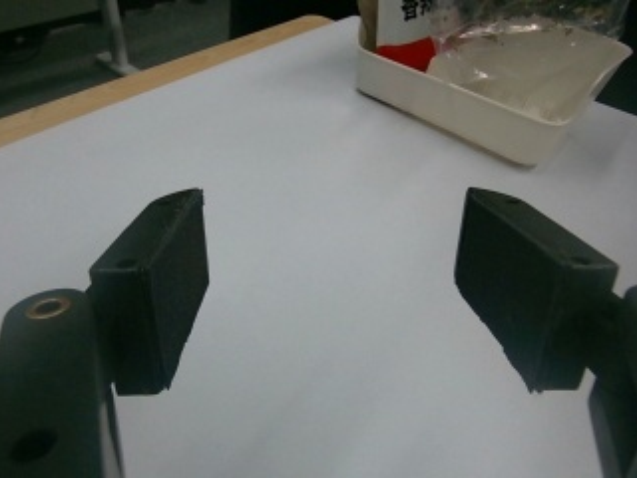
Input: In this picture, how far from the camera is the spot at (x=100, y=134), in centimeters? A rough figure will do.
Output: The camera is 37 centimeters from the spot at (x=100, y=134).
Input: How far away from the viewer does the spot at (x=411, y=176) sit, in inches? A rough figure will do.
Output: That's 15 inches.
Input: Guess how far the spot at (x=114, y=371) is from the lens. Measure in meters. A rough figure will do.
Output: 0.08 meters, roughly.
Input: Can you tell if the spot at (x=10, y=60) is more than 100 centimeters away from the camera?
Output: Yes
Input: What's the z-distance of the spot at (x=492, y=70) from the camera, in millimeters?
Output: That's 500 millimeters.
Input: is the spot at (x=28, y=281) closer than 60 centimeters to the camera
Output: Yes
